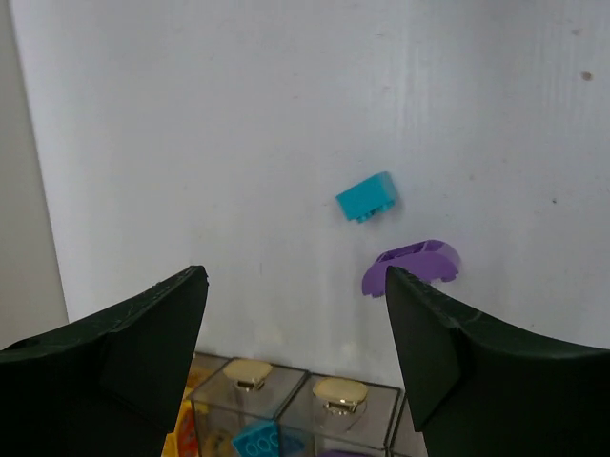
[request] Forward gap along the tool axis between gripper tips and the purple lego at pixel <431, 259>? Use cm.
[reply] 5.1
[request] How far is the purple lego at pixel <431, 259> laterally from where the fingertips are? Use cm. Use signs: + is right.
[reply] 8.2
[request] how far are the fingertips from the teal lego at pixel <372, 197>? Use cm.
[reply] 10.6
